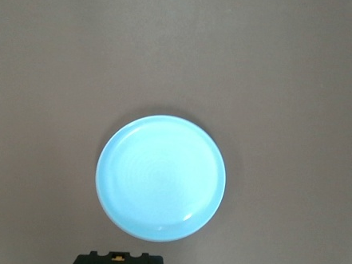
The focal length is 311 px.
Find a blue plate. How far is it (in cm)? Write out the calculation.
Pixel: (160, 177)
Endpoints: (108, 143), (214, 214)
Apparent size = √((214 − 108)² + (214 − 143)²) = 128 px
Real size ≈ 18.6 cm
Distance = focal length × real size ÷ apparent size = 311 × 18.6 ÷ 128 = 45.2 cm
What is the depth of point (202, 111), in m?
0.443
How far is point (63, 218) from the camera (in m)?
0.491
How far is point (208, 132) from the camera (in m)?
0.449
